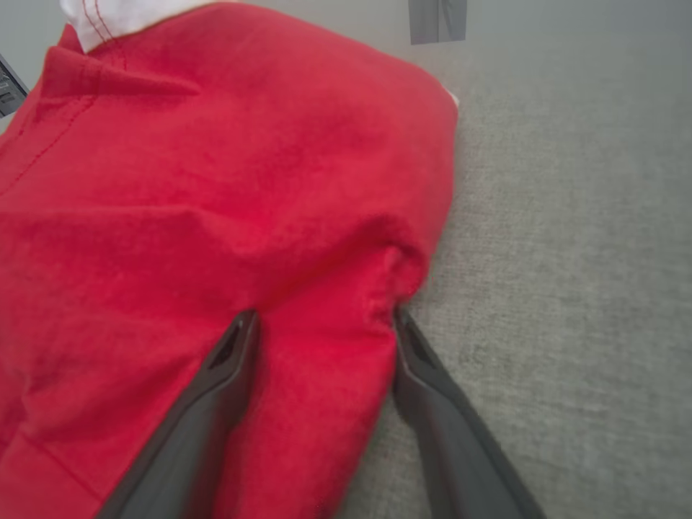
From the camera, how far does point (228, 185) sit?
12.1 cm

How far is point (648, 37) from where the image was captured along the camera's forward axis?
162 mm

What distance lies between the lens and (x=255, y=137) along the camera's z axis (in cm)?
12.4

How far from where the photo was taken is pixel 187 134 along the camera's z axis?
12.9 cm

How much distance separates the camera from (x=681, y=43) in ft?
0.504

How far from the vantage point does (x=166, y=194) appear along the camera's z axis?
120 mm
